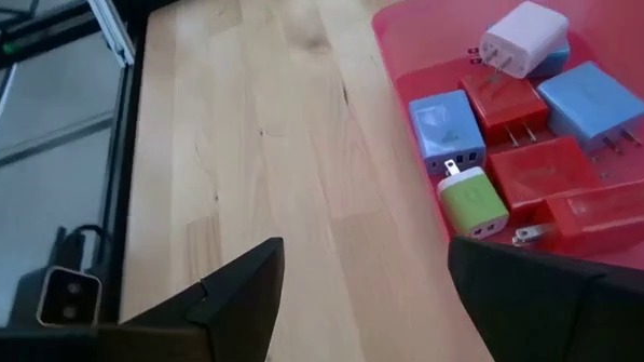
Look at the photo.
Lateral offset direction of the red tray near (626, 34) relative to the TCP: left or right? right
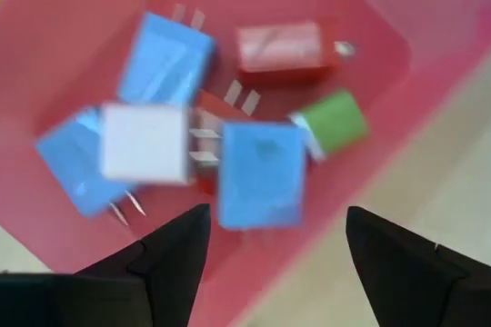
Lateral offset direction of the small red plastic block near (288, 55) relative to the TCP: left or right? right
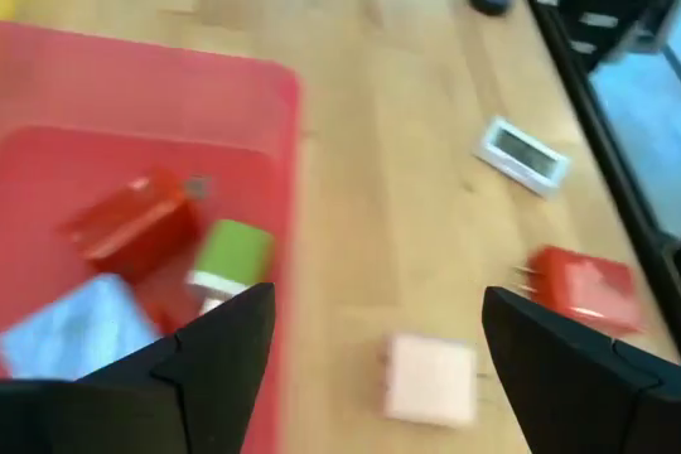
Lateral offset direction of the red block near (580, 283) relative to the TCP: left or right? right
